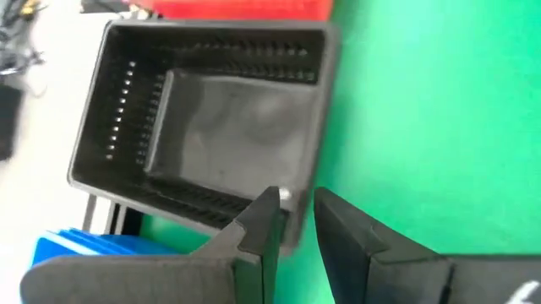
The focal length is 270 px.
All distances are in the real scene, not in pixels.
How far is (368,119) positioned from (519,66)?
0.275ft

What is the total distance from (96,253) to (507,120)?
0.240 metres

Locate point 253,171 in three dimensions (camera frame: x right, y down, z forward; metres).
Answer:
(-0.014, 0.012, 0.196)

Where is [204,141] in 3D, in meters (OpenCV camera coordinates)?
(-0.054, -0.011, 0.215)

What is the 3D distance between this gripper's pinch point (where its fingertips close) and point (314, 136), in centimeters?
3.1

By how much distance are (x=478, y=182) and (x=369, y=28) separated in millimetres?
116

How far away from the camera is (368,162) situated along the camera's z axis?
0.566 feet

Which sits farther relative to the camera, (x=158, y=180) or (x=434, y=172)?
(x=158, y=180)

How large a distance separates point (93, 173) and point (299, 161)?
145 mm

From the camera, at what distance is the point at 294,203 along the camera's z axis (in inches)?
4.72

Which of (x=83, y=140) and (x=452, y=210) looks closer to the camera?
(x=452, y=210)

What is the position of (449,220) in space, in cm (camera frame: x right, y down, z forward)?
(10.0, 3.7, 15.3)

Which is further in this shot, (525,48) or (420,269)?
(525,48)

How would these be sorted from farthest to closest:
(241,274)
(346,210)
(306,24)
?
(306,24) > (346,210) > (241,274)

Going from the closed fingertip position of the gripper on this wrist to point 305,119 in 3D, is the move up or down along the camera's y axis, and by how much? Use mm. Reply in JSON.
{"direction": "up", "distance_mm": 43}

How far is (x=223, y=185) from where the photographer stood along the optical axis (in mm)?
204

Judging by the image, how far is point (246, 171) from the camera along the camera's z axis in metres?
0.198

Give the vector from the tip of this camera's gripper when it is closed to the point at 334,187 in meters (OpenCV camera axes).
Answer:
(0.030, 0.002, 0.069)

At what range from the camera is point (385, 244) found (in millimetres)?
62

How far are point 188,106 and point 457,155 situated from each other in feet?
0.632

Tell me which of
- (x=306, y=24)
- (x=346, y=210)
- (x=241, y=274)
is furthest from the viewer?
(x=306, y=24)

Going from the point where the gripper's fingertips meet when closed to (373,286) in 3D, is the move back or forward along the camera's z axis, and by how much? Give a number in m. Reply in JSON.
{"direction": "back", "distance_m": 0.052}

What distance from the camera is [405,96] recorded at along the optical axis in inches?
6.68

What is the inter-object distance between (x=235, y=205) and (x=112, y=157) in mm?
103

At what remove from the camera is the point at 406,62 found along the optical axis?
172mm

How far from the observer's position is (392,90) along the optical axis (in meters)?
0.173

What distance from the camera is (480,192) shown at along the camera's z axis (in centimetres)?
15.0
